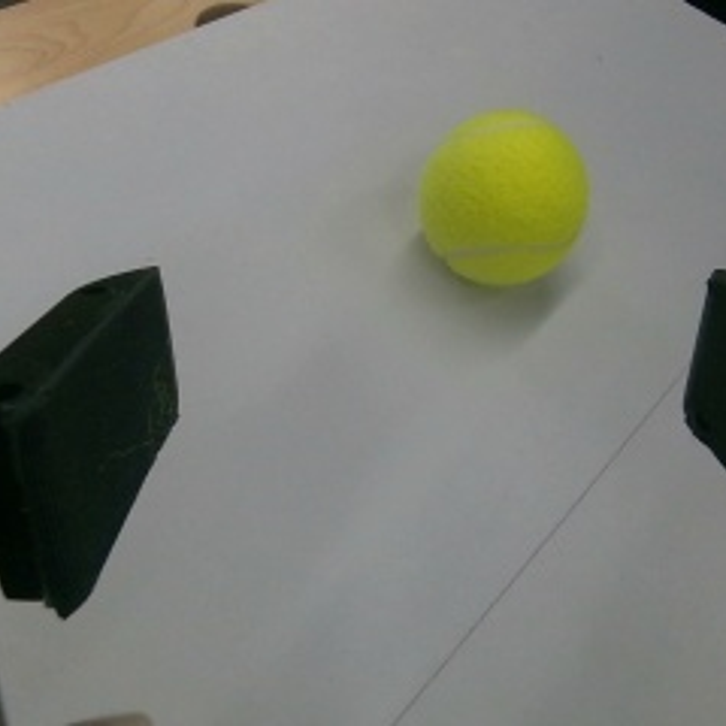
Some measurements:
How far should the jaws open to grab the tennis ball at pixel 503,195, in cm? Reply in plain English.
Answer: To grasp the tennis ball at pixel 503,195, the gripper must open about 6.5 cm.
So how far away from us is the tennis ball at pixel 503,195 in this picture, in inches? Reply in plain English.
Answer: In this image, the depth of the tennis ball at pixel 503,195 is roughly 9.2 in.
